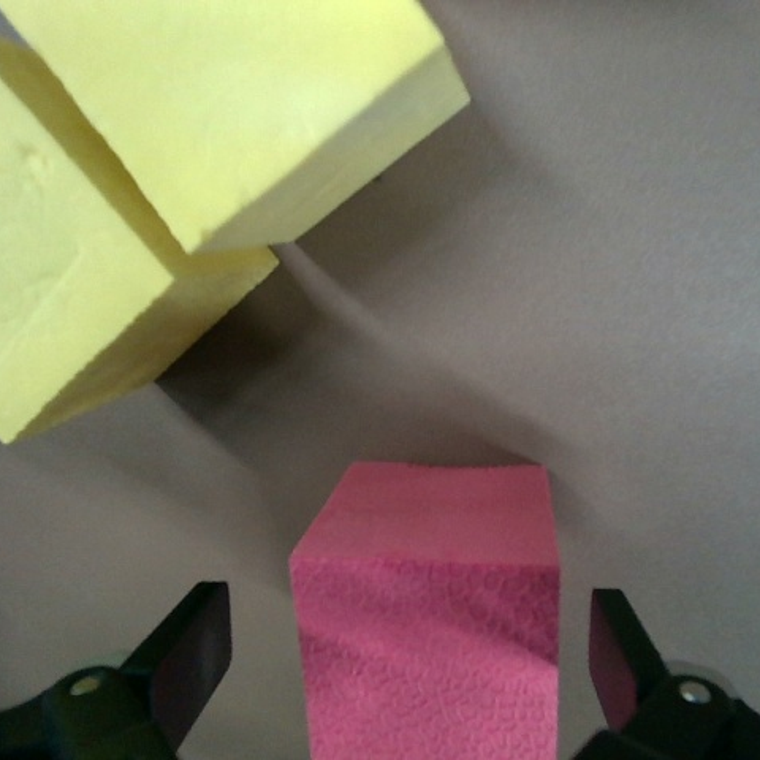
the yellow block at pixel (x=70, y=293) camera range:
126 mm
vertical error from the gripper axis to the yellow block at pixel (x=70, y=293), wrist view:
85 mm up
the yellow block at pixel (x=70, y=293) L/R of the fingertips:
Left
